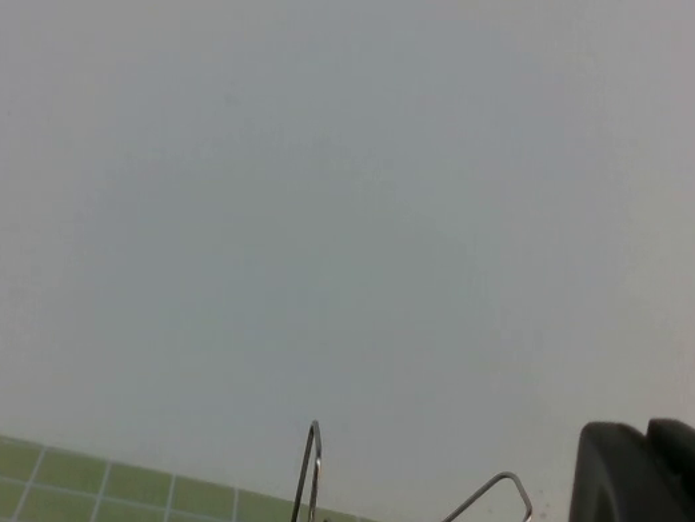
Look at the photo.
Which is at less depth: the surface at (582, 2) or the surface at (390, 502)? The surface at (582, 2).
how about the surface at (672, 303), is it farther than 400 mm from the camera Yes.
quick check: the surface at (102, 445) or the surface at (647, 18) closer to cam? The surface at (647, 18).
Let me know the depth of the surface at (359, 330). [millimetres] Roughly 584 mm.
Camera distance of the surface at (351, 337)? [millimetres] Roughly 586 mm.
